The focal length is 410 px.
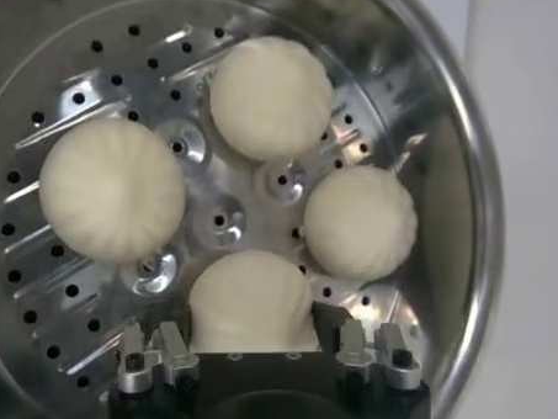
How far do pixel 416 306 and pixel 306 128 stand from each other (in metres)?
0.140

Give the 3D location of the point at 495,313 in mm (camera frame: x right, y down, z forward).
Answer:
(119, 58, 235)

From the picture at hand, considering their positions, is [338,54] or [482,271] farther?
[338,54]

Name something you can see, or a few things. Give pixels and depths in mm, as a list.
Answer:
- perforated tray [59,284]: 208 mm

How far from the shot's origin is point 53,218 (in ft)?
0.604

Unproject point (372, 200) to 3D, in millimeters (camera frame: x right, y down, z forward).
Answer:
(55, -5, 250)

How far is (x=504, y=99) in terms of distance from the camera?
0.468m

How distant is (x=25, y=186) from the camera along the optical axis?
8.17 inches

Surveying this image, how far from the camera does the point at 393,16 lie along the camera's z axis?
0.237 meters

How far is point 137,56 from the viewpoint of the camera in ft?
0.790

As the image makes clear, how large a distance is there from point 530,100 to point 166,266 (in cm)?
43.3

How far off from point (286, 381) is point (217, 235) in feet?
0.383

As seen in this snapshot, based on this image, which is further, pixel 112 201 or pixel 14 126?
pixel 14 126

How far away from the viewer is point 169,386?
5.56 inches

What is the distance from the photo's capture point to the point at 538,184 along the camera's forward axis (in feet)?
1.433

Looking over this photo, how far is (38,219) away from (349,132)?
0.203 metres

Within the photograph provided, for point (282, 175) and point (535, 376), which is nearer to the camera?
point (282, 175)

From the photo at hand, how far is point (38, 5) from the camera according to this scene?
7.70 inches
